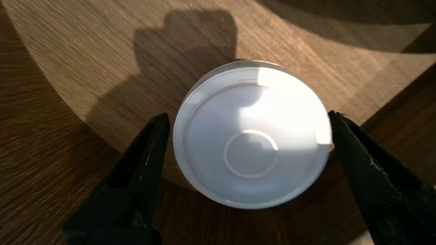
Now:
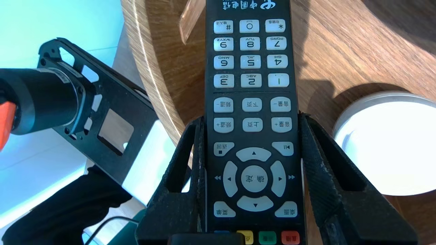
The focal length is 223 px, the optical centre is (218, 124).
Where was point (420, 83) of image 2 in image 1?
[280, 57]
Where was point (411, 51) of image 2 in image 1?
[262, 16]
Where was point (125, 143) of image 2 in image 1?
out of view
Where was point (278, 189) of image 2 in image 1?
moved
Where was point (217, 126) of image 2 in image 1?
moved
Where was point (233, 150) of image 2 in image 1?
moved
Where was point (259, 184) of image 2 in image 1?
moved
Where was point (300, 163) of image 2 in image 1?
on the gripper
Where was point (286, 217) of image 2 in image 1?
moved
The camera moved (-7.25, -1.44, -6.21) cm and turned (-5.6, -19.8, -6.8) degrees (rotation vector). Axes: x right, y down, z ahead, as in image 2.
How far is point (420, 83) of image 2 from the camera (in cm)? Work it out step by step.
Same point in image 1: (280, 57)
Lens distortion: small
Without the rotation = (280, 57) rotated by (5.6, 19.8, 6.8) degrees = (392, 32)
Disparity in y = 32 − 83 = -51 px
Pixels from centre = 32 − 124 = -92 px
Depth = (focal length × move down − pixels from centre × move ahead) ÷ disparity = (223 × (-1.44) − (-92) × (-6.21)) ÷ (-51) = (-321.12 − 571.32) ÷ (-51) = -892.44 ÷ (-51) = 17.5 cm
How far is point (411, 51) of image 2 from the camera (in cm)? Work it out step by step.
Same point in image 1: (262, 16)
Lens distortion: small
Without the rotation = (262, 16) rotated by (5.6, 19.8, 6.8) degrees = (375, -20)
Disparity in y = -20 − 51 = -71 px
Pixels from centre = -20 − 124 = -144 px
Depth = (focal length × move down − pixels from centre × move ahead) ÷ disparity = (223 × (-1.44) − (-144) × (-6.21)) ÷ (-71) = (-321.12 − 894.24) ÷ (-71) = -1215.36 ÷ (-71) = 17.1 cm
